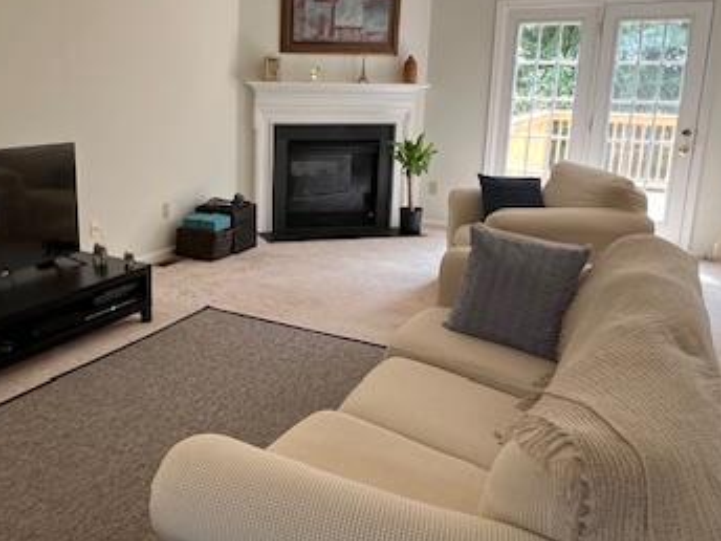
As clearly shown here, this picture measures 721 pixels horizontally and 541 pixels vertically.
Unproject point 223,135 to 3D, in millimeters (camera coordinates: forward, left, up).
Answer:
(5241, 1104, 1086)

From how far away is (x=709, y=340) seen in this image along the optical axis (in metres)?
1.70

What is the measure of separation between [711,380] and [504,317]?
1.04 meters

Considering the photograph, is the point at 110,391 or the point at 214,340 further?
the point at 214,340

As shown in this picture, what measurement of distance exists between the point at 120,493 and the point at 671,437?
168 centimetres

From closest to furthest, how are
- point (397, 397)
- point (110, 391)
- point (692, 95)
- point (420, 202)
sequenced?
1. point (397, 397)
2. point (110, 391)
3. point (692, 95)
4. point (420, 202)

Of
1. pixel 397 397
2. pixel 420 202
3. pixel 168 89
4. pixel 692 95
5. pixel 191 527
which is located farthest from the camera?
pixel 420 202

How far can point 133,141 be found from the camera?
4253 millimetres

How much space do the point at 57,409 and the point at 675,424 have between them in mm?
2242

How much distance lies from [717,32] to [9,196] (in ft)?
16.3

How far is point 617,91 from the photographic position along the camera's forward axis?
5.60 metres

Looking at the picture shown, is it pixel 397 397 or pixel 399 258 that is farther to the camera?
pixel 399 258

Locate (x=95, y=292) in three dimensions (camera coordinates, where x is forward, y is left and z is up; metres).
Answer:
(3.20, 1.32, -0.11)

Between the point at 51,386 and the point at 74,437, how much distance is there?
0.45 metres

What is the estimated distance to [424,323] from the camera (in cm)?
261

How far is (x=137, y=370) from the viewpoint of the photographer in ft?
9.89

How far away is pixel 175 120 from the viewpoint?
4635 millimetres

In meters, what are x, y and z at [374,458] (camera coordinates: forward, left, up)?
(1.76, -0.02, -0.46)

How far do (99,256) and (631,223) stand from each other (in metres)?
2.59

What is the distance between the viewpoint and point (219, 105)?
202 inches

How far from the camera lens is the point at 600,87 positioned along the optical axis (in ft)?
18.4

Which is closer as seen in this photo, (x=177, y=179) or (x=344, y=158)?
(x=177, y=179)

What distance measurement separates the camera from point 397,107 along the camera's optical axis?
589 cm
